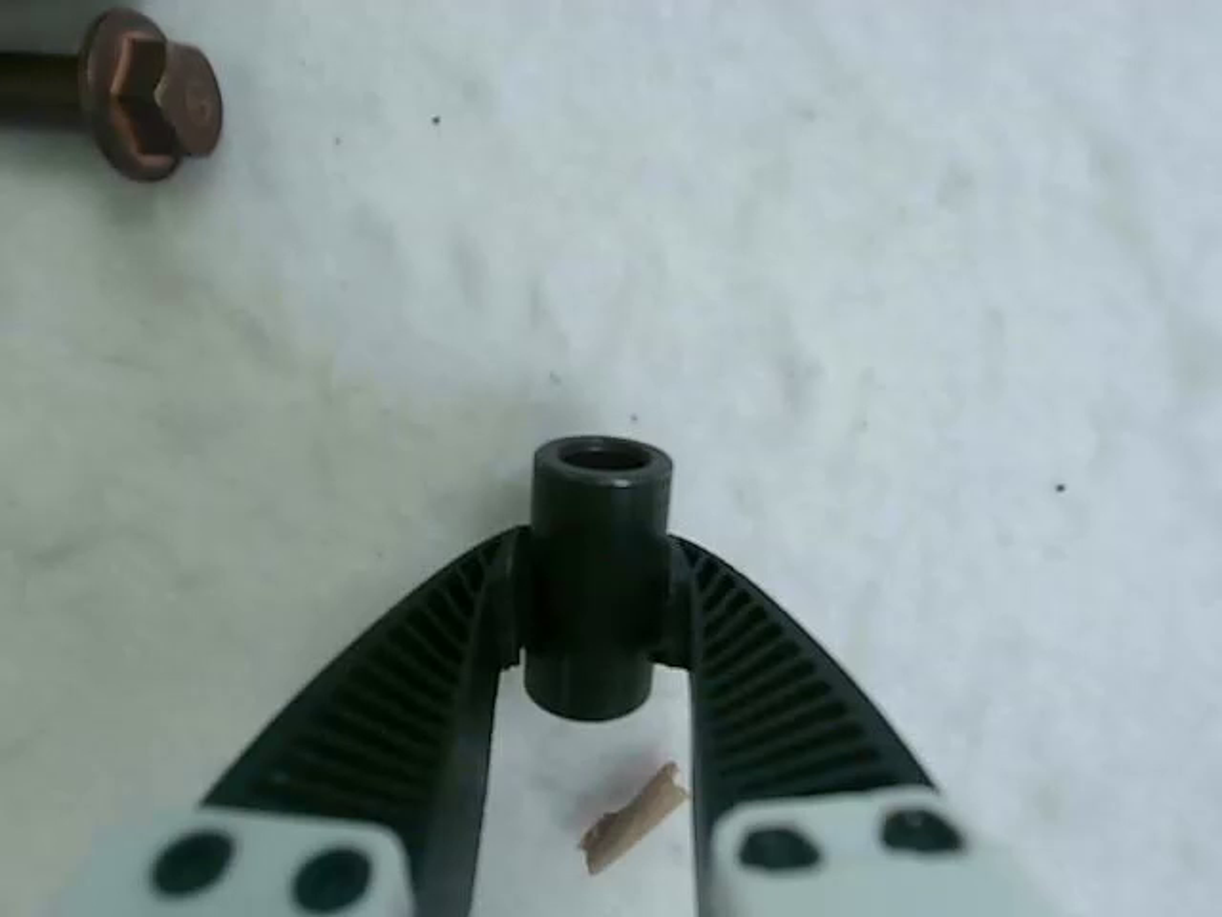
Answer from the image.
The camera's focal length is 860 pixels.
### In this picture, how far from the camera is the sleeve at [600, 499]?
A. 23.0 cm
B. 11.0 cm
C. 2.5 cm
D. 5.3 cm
B.

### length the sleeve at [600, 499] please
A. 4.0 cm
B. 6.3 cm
A.

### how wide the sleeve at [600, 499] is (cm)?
1.9 cm

